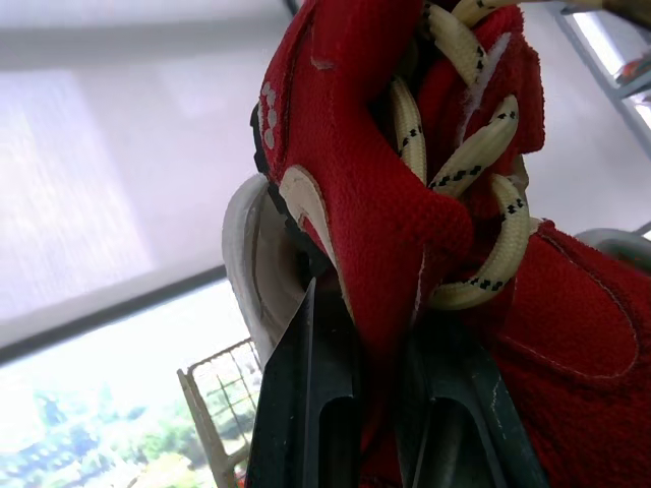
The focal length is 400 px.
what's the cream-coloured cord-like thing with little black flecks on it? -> it looks like a thick rope-style lace.
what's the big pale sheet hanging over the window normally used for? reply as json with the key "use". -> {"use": "blocking or softening sunlight"}
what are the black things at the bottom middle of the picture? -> they're the jaws of the gripper.
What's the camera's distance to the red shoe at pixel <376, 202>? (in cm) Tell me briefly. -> About 6.0 cm.
